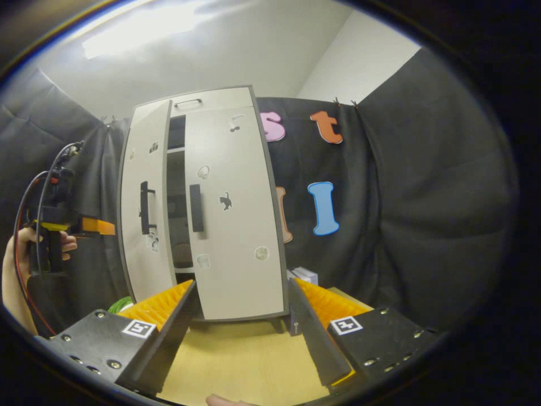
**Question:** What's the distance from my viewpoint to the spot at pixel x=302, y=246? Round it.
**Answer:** 36 inches

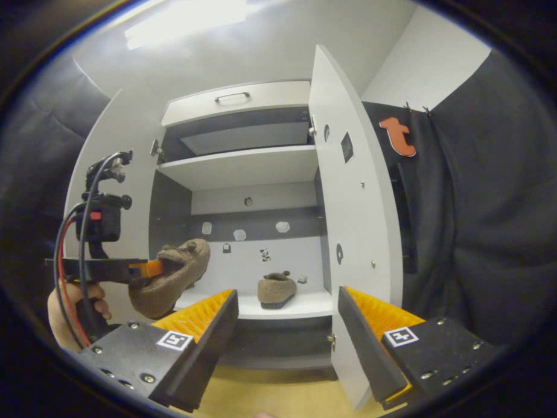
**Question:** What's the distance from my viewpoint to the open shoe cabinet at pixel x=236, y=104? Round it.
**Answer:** 20 inches

